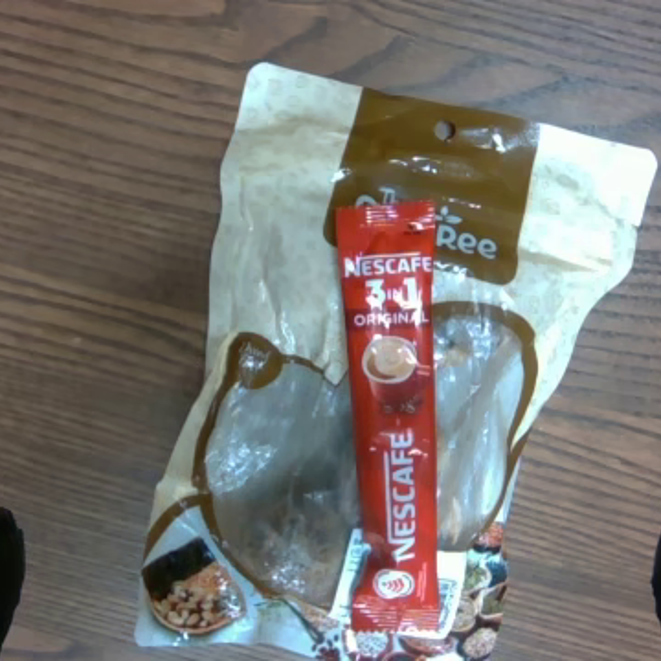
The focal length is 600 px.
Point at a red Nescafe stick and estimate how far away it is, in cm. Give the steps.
Location: (386, 235)
Edges: (353, 418), (434, 417)
Apparent size = √((434 − 353)² + (418 − 417)²) = 81 px
Physical size ≈ 2.8 cm
Depth = focal length × physical size ÷ apparent size = 600 × 2.8 ÷ 81 = 20.7 cm
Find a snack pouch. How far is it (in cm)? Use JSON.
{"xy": [537, 190], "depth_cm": 21.8}
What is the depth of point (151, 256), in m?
0.239
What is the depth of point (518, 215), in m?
0.215
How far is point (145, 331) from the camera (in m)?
0.244
